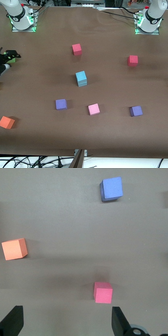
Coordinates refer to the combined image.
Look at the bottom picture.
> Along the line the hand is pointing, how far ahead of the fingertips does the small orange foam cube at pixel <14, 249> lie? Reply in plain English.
Looks like 34.7 centimetres.
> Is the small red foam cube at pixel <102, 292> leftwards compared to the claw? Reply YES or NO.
NO
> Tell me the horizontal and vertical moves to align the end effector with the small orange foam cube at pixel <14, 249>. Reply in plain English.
Just 20.4 centimetres left and 4.5 centimetres up.
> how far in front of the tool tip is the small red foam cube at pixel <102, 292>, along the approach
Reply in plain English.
37.3 centimetres more.
